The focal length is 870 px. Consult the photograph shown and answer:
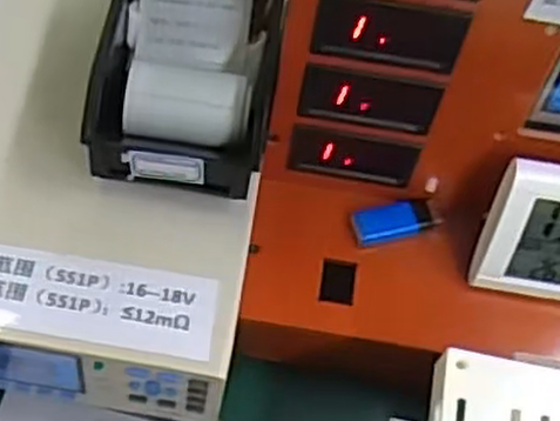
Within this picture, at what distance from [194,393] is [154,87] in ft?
0.60

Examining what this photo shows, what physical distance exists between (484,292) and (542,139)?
10.5 centimetres

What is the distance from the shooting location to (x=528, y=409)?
450 mm

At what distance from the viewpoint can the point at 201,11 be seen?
563mm

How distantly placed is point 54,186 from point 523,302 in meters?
0.31

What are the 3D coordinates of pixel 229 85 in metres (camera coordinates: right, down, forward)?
(-0.031, -0.075, 0.531)

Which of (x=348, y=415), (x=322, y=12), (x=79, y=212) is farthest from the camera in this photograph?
(x=348, y=415)

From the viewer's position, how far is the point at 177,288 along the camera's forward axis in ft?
1.65

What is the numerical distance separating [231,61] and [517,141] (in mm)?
182

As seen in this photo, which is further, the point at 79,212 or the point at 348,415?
the point at 348,415

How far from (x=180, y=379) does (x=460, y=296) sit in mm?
194

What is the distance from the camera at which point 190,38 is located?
0.56m

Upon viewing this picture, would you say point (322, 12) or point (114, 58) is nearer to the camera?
point (322, 12)

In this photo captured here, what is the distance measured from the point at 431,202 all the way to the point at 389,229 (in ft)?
0.11

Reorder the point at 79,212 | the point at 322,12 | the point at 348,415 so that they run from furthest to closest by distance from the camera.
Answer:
1. the point at 348,415
2. the point at 79,212
3. the point at 322,12

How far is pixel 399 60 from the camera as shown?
491 millimetres

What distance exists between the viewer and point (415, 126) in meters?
0.53

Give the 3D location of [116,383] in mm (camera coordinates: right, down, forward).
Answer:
(-97, 103, 504)

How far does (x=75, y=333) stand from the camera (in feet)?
1.57

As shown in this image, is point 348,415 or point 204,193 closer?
point 204,193

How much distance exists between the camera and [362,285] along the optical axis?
1.847 feet

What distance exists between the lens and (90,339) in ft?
1.57

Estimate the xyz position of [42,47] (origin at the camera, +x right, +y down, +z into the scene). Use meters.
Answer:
(-0.166, -0.114, 0.603)
